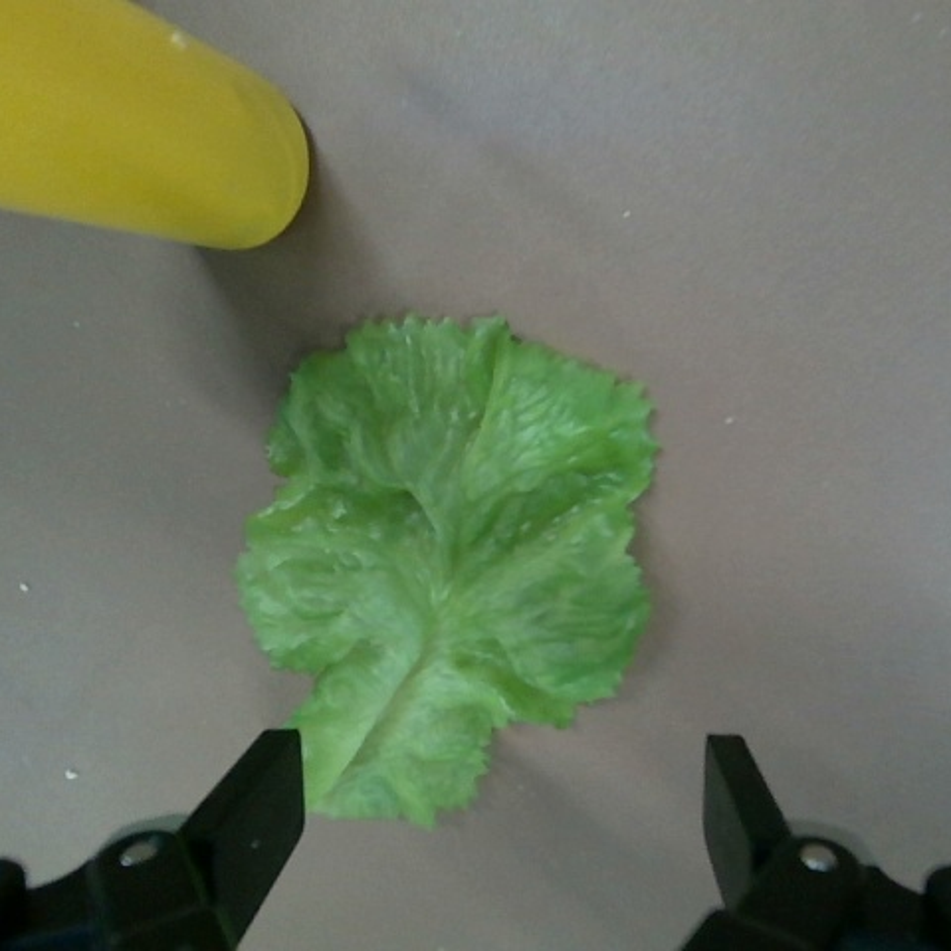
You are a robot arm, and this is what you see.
Is the fingertip distance to the yellow mustard bottle shorter than 11 cm? Answer yes or no. Answer: No
If the jaws kept going straight ahead, would they pass within 1.5 cm of the crinkly green lettuce leaf? Answer yes or no. Answer: No
How far must you still advance to be level with the crinkly green lettuce leaf? Answer: 5.4 cm
